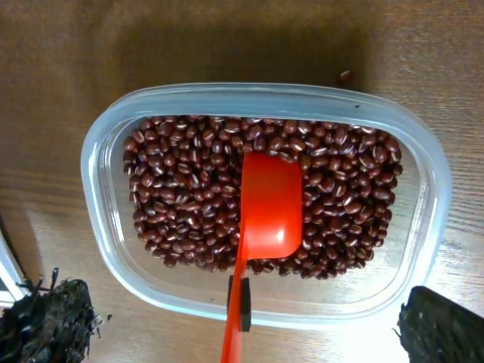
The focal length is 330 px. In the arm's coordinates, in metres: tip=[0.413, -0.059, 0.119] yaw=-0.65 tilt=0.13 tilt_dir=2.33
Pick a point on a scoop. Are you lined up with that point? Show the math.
Scoop: pixel (270, 179)
Spot straight below the gripper: (269, 204)
Offset right in the picture ≈ -0.001 m
Offset up in the picture ≈ 0.009 m
Picture right, in the arm's axes = (cos(yaw), sin(yaw)) = (cos(-0.65), sin(-0.65)) = (0.796, -0.605)
Picture up, in the arm's axes = (-sin(yaw), cos(yaw)) = (0.605, 0.796)
Move = offset right × picture right + offset up × picture up = -0.001 × (0.796, -0.605) + 0.009 × (0.605, 0.796) = (0.005, 0.008) m
New position = tip + move = (0.413, -0.059) + (0.005, 0.008) = (0.418, -0.051) m
Length of the move = √(0.005² + 0.008²) = 0.009 m
Lined up (within 0.02 m)? 0.009 < 0.02, so yes
